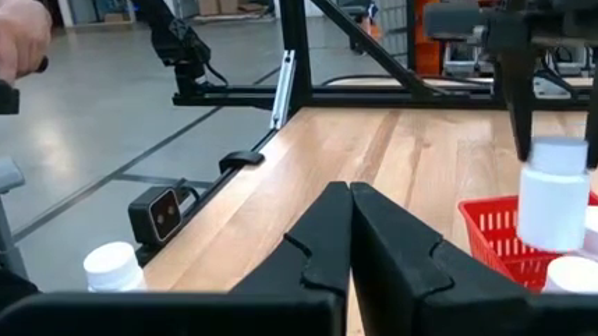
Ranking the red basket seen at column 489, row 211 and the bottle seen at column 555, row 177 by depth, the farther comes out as the red basket.
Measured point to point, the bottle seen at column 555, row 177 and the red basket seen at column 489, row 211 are 4 inches apart.
